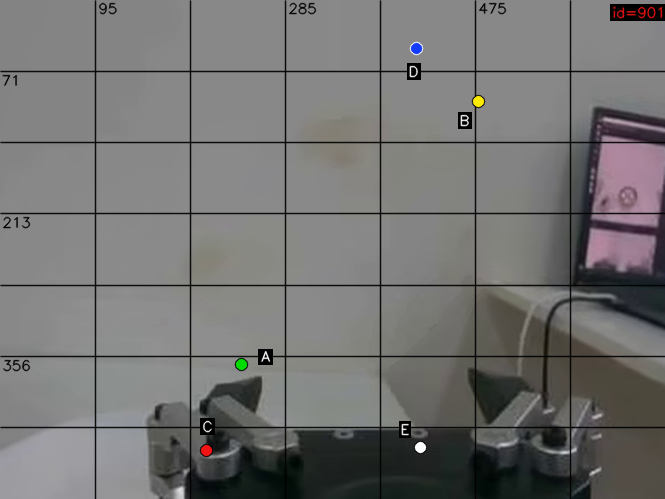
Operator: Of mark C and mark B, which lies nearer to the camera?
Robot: Mark C
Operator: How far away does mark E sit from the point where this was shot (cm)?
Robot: 15.6 cm
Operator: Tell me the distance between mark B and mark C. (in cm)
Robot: 66.0 cm
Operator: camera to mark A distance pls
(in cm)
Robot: 69.5 cm
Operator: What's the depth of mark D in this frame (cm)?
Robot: 68.1 cm
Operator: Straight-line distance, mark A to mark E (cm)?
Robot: 56.9 cm
